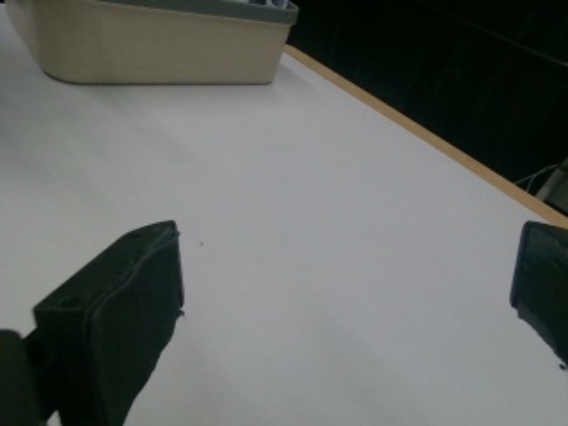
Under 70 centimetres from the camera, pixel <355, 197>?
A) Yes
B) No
A
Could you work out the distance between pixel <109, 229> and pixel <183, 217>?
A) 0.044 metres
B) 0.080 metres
A
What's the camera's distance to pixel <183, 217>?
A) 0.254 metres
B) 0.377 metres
A
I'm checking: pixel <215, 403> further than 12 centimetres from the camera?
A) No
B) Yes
B
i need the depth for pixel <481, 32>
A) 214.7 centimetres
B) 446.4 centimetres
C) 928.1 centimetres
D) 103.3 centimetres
D
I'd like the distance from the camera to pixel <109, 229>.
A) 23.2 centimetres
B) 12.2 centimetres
A
